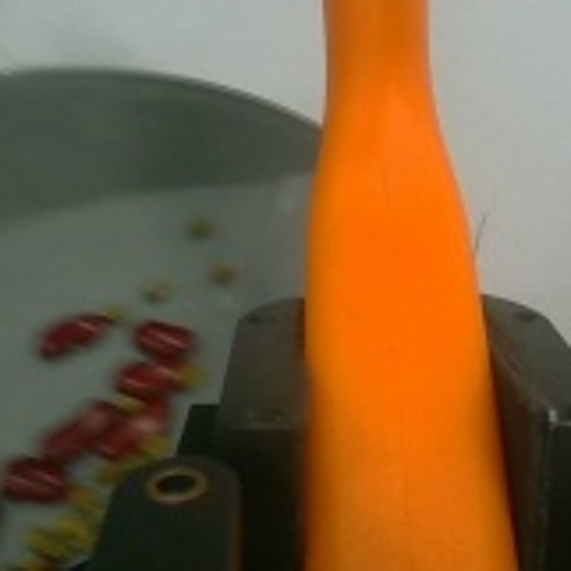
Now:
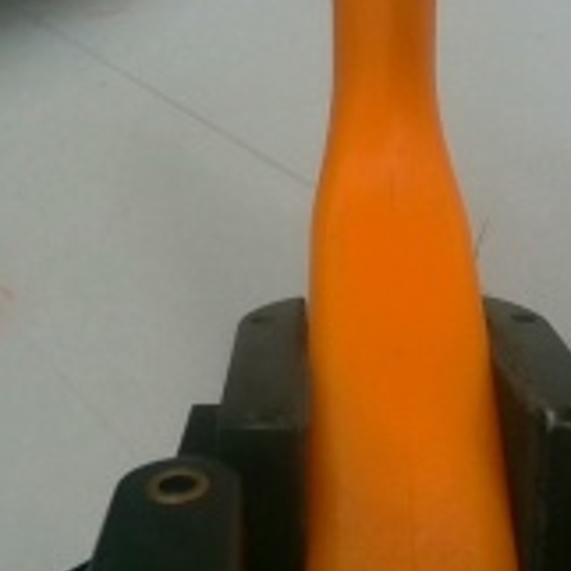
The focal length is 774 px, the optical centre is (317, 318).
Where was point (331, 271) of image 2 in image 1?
moved
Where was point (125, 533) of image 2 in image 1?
on the gripper
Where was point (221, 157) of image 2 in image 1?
out of view
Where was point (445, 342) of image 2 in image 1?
moved
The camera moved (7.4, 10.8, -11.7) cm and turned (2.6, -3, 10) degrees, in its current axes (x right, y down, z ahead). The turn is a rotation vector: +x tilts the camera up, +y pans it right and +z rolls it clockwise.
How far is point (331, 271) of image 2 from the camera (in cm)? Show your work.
Match in image 1: it moved, so can't triangulate
Estimated depth ≈ 9.7 cm
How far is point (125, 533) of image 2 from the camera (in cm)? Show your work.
Match in image 1: it moves with the camera, so can't triangulate
Estimated depth ≈ 6.4 cm
